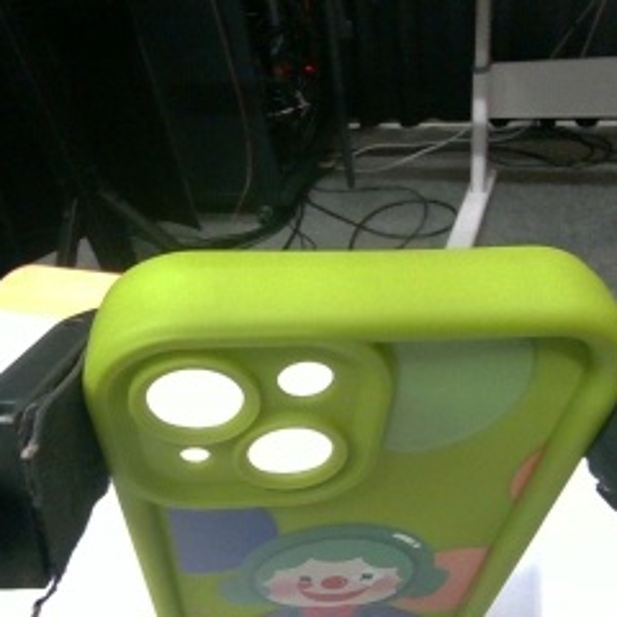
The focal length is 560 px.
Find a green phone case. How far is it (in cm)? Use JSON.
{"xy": [353, 402], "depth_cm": 7.5}
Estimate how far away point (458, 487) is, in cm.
9.0
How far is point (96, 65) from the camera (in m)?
1.333
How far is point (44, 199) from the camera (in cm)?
151.1
